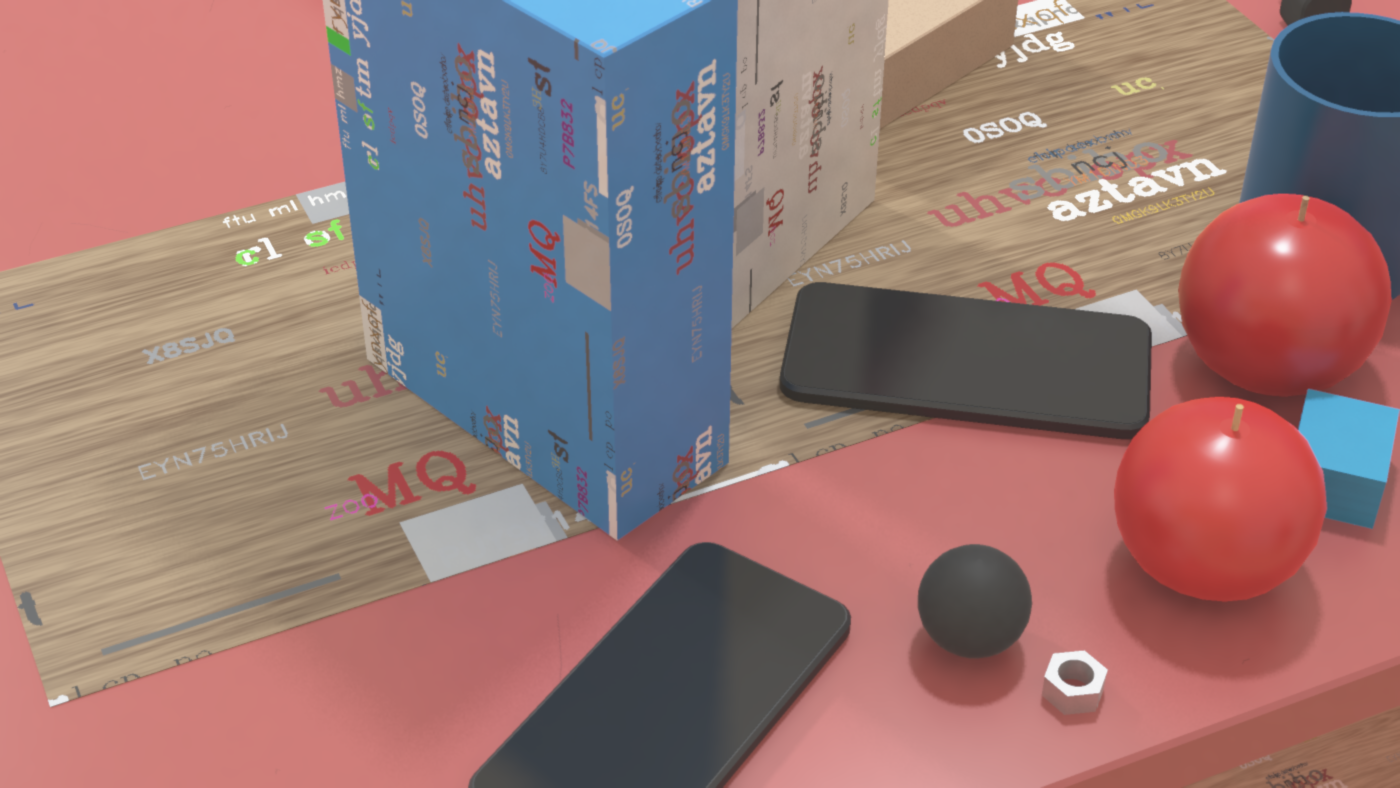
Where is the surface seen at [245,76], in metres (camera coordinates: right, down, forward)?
(-0.216, -0.151, 1.054)

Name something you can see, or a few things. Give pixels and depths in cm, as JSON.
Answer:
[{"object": "phone", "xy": [969, 360], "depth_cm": 88.9}, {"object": "block", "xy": [1350, 452], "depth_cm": 82.7}]

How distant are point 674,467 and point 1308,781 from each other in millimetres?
868

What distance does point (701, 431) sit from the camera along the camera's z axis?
2.718ft

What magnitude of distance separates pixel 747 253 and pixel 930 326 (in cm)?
8.0

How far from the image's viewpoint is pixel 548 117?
28.35 inches

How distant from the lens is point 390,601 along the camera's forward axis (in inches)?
31.52

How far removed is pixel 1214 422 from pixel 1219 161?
26.5 centimetres

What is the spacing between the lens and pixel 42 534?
82.4cm

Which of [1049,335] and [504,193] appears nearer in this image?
[504,193]

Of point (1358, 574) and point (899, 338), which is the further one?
point (899, 338)

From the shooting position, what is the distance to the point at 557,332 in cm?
78.1

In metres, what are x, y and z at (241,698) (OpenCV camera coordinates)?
(-0.158, 0.105, 0.766)

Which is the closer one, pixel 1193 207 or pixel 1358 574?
pixel 1358 574

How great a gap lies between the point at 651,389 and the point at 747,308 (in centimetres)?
13.8

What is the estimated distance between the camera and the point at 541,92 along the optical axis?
0.716 meters

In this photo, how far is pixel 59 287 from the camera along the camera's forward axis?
933 millimetres

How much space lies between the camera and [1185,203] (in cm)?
98.2
